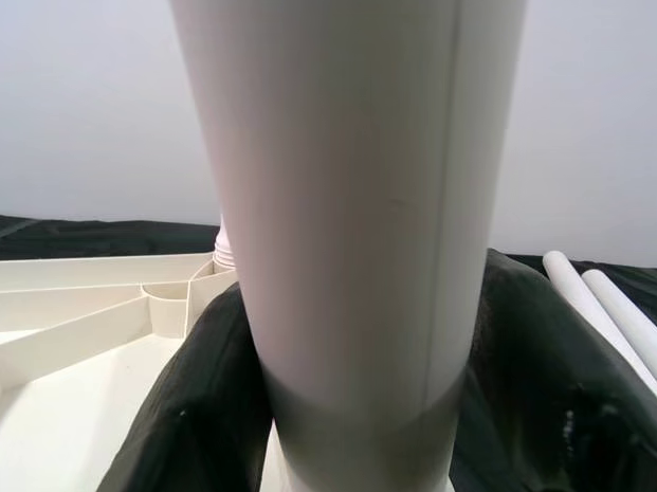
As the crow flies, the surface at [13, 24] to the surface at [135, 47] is 0.127 meters.
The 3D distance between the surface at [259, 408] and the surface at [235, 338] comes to 0.012 meters.
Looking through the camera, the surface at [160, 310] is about 0.320 meters away.
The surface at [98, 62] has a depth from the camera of 0.449 meters.
